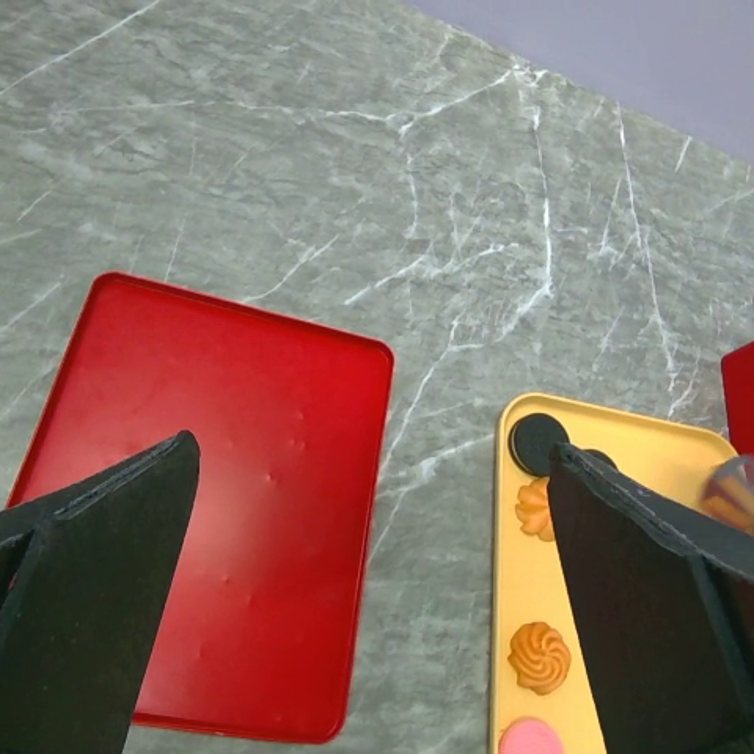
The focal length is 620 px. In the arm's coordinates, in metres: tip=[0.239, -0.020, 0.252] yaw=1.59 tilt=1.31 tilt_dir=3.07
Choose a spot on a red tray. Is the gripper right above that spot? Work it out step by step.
Red tray: at (280, 396)
Going straight down, the gripper lands at: (245, 567)
Offset right in the image ≈ 0.009 m
Offset up in the image ≈ 0.109 m
Image right, in the arm's axes = (cos(yaw), sin(yaw)) = (cos(1.59), sin(1.59)) = (-0.019, 1.000)
Image up, in the arm's axes = (-sin(yaw), cos(yaw)) = (-1.000, -0.019)
Move = offset right × image right + offset up × image up = 0.009 × (-0.019, 1.000) + 0.109 × (-1.000, -0.019) = (-0.109, 0.007) m
Goal = tip + move = (0.239, -0.020) + (-0.109, 0.007) = (0.130, -0.013) m
Length of the move = √((-0.109)² + 0.007²) = 0.109 m
Lined up (within 0.02 m)? 0.109 ≥ 0.02, so no
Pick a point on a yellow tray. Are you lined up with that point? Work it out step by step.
Yellow tray: at (668, 456)
Going straight down, the gripper lands at: (245, 567)
Offset right in the image ≈ 0.315 m
Offset up in the image ≈ 0.102 m
Image right, in the arm's axes = (cos(yaw), sin(yaw)) = (cos(1.59), sin(1.59)) = (-0.019, 1.000)
Image up, in the arm's axes = (-sin(yaw), cos(yaw)) = (-1.000, -0.019)
Move = offset right × image right + offset up × image up = 0.315 × (-0.019, 1.000) + 0.102 × (-1.000, -0.019) = (-0.108, 0.313) m
Goal = tip + move = (0.239, -0.020) + (-0.108, 0.313) = (0.131, 0.293) m
Length of the move = √((-0.108)² + 0.313²) = 0.331 m
Lined up (within 0.02 m)? 0.331 ≥ 0.02, so no
